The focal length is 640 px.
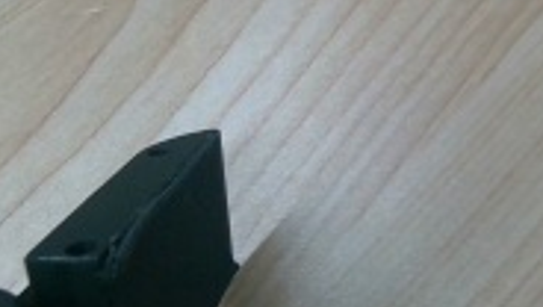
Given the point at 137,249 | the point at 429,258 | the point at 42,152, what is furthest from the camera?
the point at 42,152

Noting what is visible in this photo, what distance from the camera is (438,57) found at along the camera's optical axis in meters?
0.12

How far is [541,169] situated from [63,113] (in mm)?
91

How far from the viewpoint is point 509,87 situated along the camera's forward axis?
11.4 cm

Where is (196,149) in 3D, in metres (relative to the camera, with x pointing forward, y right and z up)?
(0.088, -0.009, 0.001)

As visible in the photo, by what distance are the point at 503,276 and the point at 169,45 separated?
0.263 feet

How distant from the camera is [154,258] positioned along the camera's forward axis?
0.07 m

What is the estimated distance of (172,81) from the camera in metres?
0.13

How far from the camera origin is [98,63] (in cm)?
13.8

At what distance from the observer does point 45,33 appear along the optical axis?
145 millimetres

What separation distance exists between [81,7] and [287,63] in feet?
0.16

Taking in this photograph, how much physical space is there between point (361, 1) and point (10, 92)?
0.236 ft

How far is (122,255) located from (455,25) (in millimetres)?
84

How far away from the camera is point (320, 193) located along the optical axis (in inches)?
4.46

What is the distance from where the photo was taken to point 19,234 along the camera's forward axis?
0.404ft

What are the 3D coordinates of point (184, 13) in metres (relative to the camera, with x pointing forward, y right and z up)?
(0.140, -0.017, 0.029)

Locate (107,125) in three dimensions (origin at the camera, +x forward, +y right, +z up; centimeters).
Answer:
(13.0, -3.0, 0.5)

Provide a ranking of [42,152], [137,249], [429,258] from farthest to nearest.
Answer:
[42,152] > [429,258] > [137,249]

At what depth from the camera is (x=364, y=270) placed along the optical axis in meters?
0.10

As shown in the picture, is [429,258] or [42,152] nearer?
[429,258]

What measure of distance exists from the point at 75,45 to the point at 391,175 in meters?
0.07

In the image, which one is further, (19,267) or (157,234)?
(19,267)
